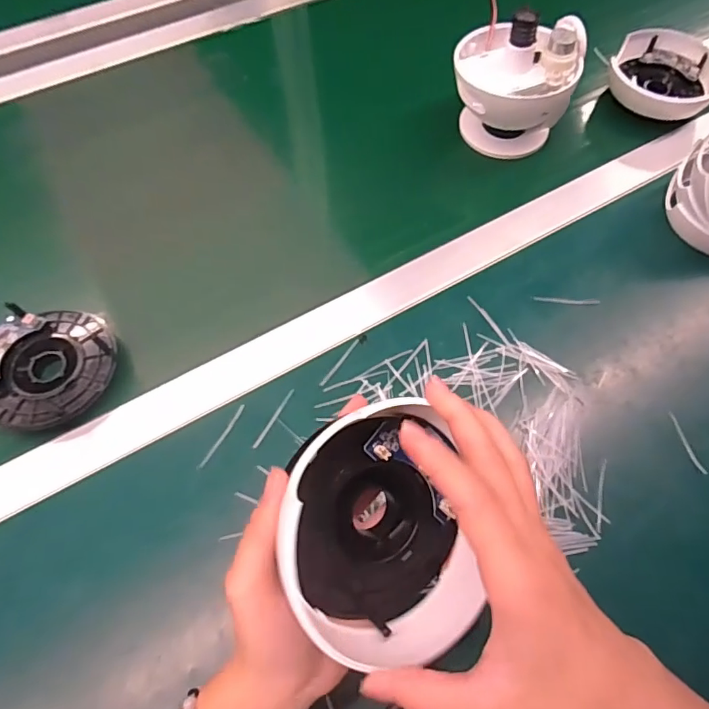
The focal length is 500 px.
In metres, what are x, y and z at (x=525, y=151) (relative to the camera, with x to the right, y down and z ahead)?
(0.183, -0.215, 0.530)

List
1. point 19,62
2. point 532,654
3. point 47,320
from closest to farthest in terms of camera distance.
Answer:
point 532,654 < point 47,320 < point 19,62

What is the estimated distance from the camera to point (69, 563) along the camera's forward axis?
14.09 inches

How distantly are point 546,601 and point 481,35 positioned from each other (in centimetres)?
52.9

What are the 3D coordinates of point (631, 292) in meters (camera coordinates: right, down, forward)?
(0.246, -0.054, 0.429)

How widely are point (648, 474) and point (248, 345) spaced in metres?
0.330

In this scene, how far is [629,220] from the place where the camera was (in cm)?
46.7

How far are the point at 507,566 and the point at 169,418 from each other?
0.300 meters

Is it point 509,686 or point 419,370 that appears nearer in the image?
point 509,686

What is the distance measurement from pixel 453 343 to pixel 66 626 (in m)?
0.340

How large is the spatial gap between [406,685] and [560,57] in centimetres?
50.8

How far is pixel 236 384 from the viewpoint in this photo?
1.348 feet

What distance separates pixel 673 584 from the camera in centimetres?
32.1

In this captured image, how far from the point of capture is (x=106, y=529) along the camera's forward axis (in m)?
0.365

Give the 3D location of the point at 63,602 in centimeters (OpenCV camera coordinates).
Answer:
(-19.3, 16.7, 35.0)

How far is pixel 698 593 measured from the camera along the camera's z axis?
320mm

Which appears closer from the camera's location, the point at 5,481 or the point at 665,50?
the point at 5,481

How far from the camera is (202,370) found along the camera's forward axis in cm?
42.5

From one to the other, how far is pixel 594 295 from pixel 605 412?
4.30 inches

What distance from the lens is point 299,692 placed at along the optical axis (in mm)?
225

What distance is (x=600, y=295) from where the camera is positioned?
0.429 meters

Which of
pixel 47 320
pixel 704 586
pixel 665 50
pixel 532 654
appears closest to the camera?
pixel 532 654

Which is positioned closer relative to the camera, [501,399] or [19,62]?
[501,399]
